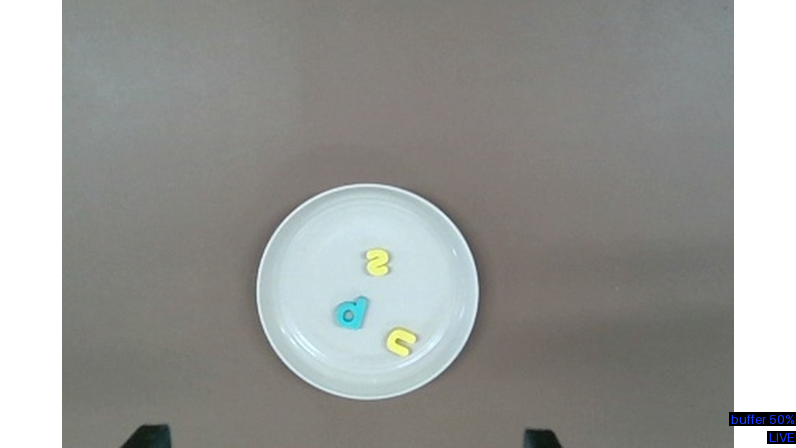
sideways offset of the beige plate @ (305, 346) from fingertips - left 6.6 cm
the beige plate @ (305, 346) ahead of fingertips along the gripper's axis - 38.3 cm
